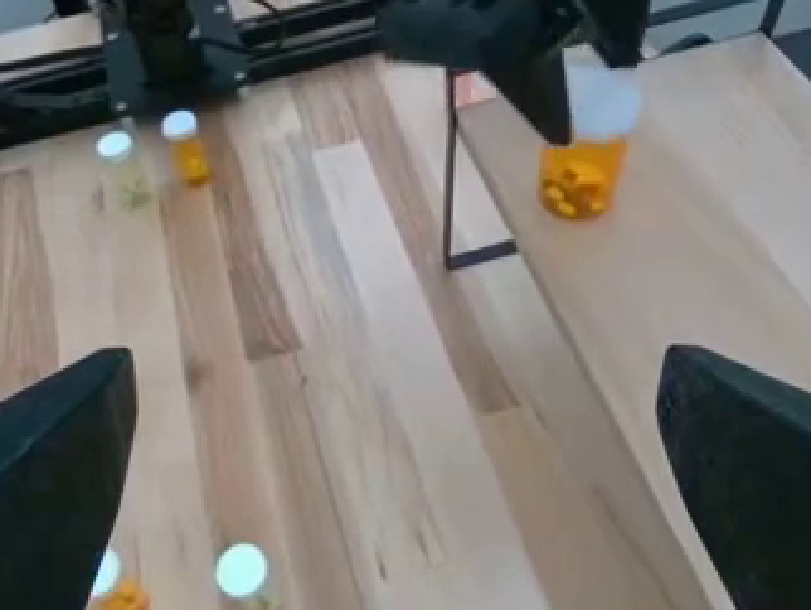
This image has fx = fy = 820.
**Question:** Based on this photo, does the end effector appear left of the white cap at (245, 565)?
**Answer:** no

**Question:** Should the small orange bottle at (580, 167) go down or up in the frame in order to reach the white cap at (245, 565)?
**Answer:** down

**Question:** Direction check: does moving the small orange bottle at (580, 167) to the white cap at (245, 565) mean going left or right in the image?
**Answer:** left

